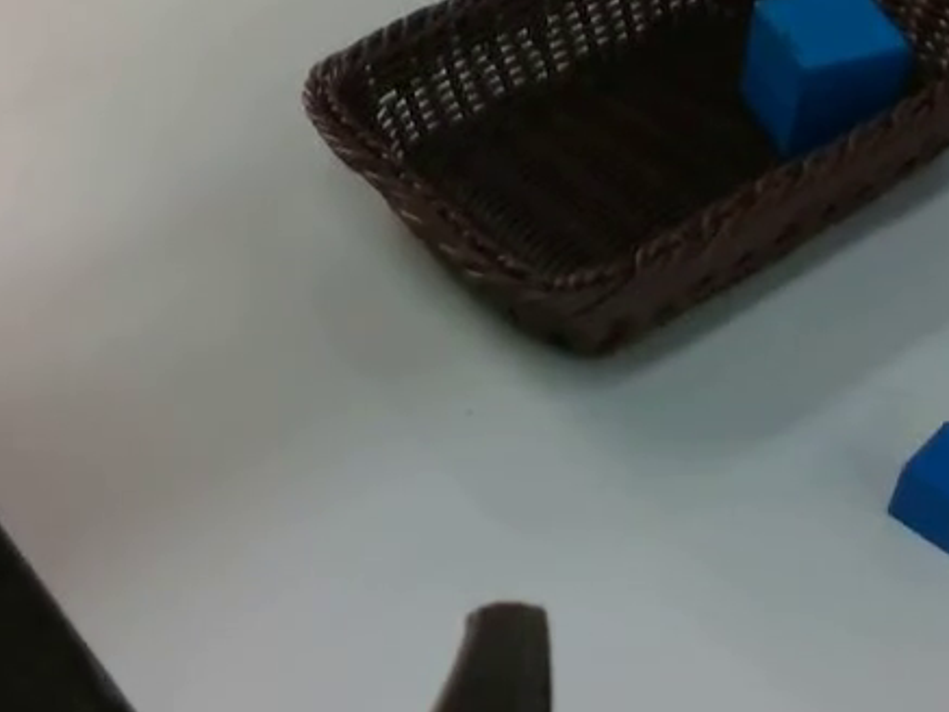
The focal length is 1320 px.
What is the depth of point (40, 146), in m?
0.64
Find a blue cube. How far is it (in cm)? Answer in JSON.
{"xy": [826, 66], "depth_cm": 55.0}
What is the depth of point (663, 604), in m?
0.45
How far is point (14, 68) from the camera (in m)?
0.68
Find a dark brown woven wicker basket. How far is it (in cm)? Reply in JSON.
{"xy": [552, 124], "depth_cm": 61.7}
